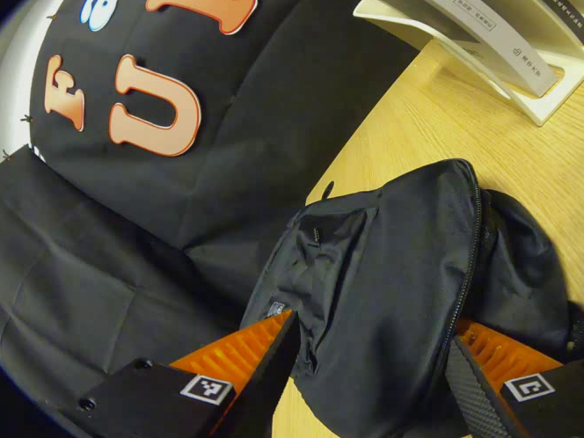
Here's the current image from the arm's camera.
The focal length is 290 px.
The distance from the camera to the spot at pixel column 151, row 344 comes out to 75 cm.
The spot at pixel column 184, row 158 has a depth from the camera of 83 cm.
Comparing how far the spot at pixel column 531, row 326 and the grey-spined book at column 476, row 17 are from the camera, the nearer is the spot at pixel column 531, row 326.
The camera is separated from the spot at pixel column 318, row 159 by 79 cm.
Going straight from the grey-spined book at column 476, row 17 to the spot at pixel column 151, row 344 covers 107 cm.
